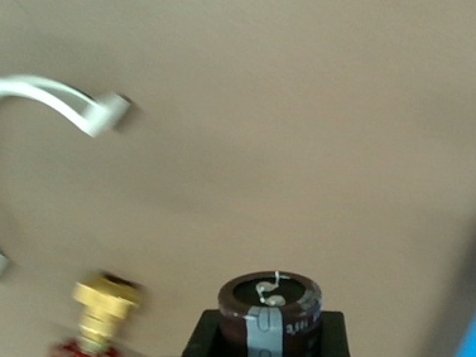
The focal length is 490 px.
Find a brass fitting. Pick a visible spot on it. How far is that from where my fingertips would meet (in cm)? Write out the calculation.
Where the fingertips would meet: at (271, 355), depth: about 16.4 cm
Brass fitting: at (109, 297), depth: about 34.7 cm
Ahead = object depth - fingertip depth = 34.7 - 16.4 = 18.3 cm
Right of the fingertips: about -12.7 cm
Down from the fingertips: about 2.8 cm
Distance = sqrt(ahead^2 + right^2 + down^2) = sqrt(18.3^2 + (-12.7)^2 + 2.8^2) = 22.5 cm
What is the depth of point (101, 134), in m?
0.341
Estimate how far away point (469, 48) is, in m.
0.286
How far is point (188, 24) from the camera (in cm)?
31.1
